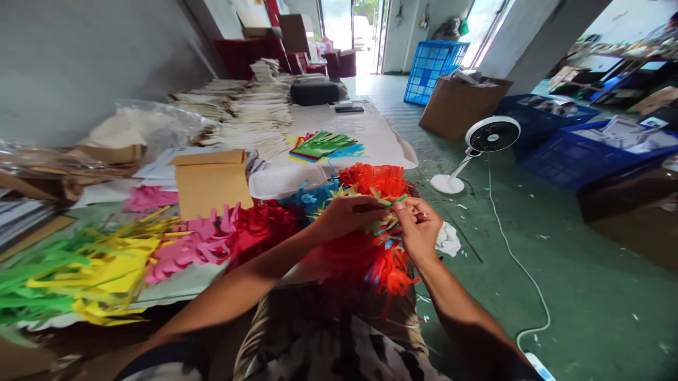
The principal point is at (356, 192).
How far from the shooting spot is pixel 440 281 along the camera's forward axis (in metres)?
0.258

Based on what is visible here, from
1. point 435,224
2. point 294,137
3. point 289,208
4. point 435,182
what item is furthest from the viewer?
point 435,182

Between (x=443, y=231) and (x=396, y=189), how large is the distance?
18.5cm

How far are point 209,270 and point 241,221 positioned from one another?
0.485ft

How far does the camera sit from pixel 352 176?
0.507 metres

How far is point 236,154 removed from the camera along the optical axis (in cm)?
44.4

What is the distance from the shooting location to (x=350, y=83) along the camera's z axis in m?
1.655

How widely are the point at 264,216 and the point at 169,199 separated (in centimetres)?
35.1

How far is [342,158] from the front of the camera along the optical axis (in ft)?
1.981

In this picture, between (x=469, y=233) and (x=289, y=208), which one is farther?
(x=469, y=233)

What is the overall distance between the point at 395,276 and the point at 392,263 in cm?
2.9

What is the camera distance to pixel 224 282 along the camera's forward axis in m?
0.220

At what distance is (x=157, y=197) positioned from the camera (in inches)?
18.93

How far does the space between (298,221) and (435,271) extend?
303mm

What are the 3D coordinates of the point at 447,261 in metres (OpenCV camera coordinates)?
(0.591, 0.599, 1.081)

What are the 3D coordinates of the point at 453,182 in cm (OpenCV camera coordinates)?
(92.9, -10.7, 159.2)

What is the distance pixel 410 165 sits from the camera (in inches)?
22.97

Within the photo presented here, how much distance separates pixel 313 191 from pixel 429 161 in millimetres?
1772

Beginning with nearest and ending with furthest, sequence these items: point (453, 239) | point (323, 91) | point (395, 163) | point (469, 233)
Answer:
point (453, 239) → point (395, 163) → point (323, 91) → point (469, 233)

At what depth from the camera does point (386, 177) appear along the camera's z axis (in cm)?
52.1

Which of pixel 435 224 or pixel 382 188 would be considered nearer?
pixel 435 224

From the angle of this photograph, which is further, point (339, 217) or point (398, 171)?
point (398, 171)

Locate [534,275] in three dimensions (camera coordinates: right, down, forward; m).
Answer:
(1.189, 0.741, 1.107)
